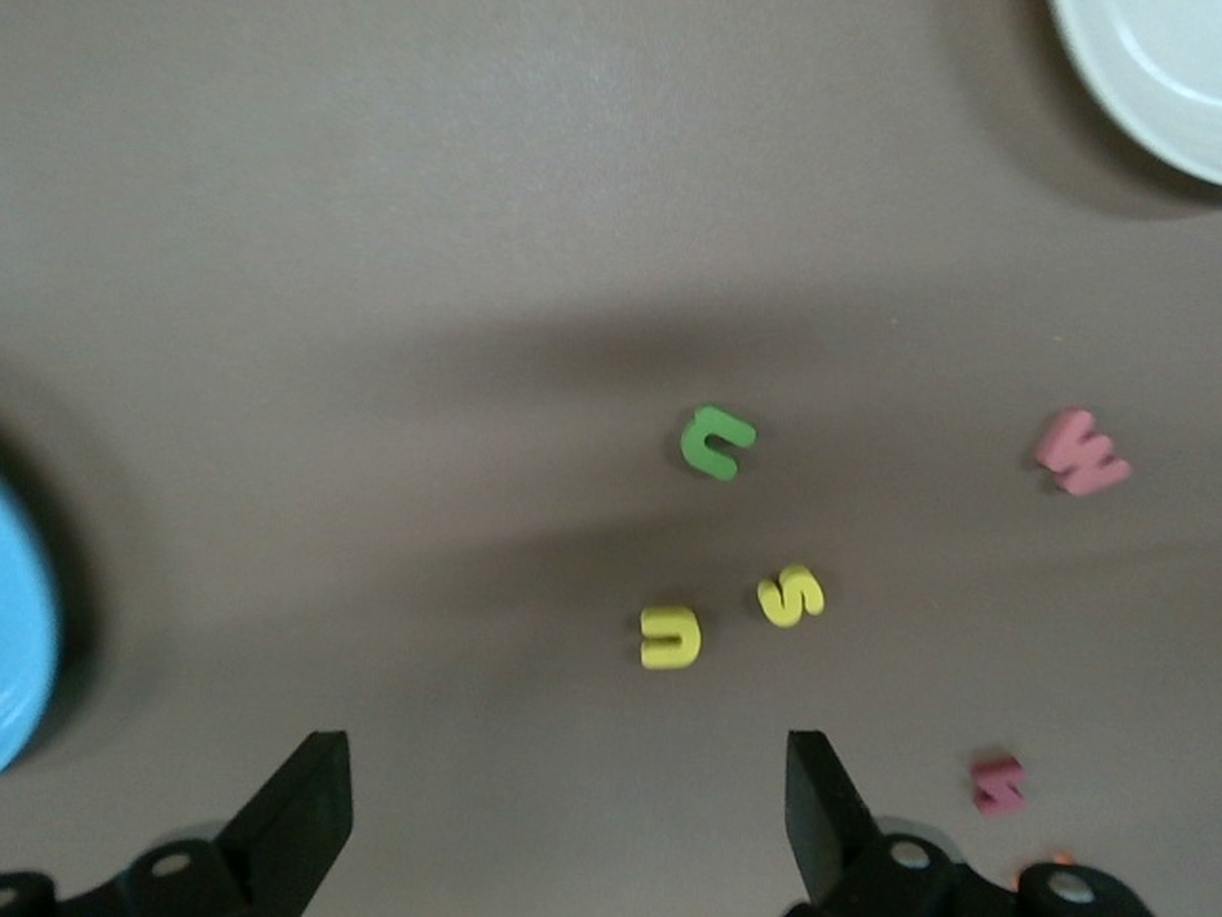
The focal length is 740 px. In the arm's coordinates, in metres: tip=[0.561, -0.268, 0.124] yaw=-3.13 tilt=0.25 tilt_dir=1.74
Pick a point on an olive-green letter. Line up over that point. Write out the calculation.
Olive-green letter: at (716, 444)
Spot straight below the gripper: (575, 514)
Gap right in the image ≈ 0.055 m
Gap up in the image ≈ 0.026 m
Image right, in the arm's axes = (cos(yaw), sin(yaw)) = (cos(-3.13), sin(-3.13)) = (-1.000, -0.012)
Image up, in the arm's axes = (-sin(yaw), cos(yaw)) = (0.012, -1.000)
Move = gap right × image right + gap up × image up = 0.055 × (-1.000, -0.012) + 0.026 × (0.012, -1.000) = (-0.055, -0.027) m
Target = tip + move = (0.561, -0.268) + (-0.055, -0.027) = (0.506, -0.295) m
Length of the move = √((-0.055)² + (-0.027)²) = 0.061 m
Lined up already (within 0.02 m)? 0.061 ≥ 0.02, so no
